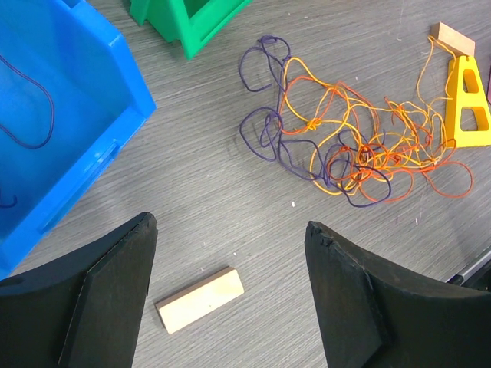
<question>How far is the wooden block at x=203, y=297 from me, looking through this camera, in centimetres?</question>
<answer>Looks like 28.6cm.</answer>
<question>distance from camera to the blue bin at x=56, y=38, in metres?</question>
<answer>Roughly 0.205m from the viewpoint.</answer>
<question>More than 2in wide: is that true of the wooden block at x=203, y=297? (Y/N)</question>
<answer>N.</answer>
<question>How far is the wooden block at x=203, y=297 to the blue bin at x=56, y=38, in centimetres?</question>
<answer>Best guess: 22.2cm.</answer>
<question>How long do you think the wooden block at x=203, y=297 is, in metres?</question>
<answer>Best guess, 0.074m.</answer>
